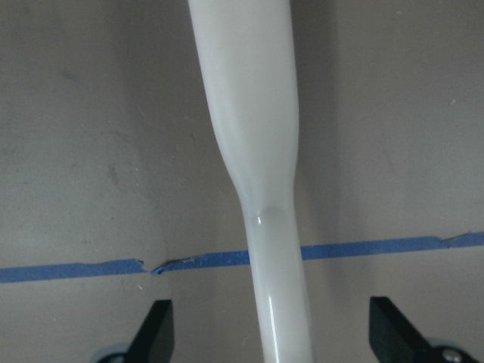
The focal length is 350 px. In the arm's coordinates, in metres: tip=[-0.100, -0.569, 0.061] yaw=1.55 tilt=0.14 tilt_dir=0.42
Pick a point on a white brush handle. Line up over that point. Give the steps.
White brush handle: at (243, 35)
Spot straight below the gripper: (270, 310)
Error right in the picture ≈ -0.009 m
Error up in the picture ≈ 0.119 m
Picture right, in the arm's axes = (cos(yaw), sin(yaw)) = (cos(1.55), sin(1.55)) = (0.021, 1.000)
Picture up, in the arm's axes = (-sin(yaw), cos(yaw)) = (-1.000, 0.021)
Move = error right × picture right + error up × picture up = -0.009 × (0.021, 1.000) + 0.119 × (-1.000, 0.021) = (-0.119, -0.007) m
Goal = tip + move = (-0.100, -0.569) + (-0.119, -0.007) = (-0.219, -0.576) m
Length of the move = √((-0.119)² + (-0.007)²) = 0.119 m
Already lined up (within 0.02 m)? 0.119 ≥ 0.02, so no
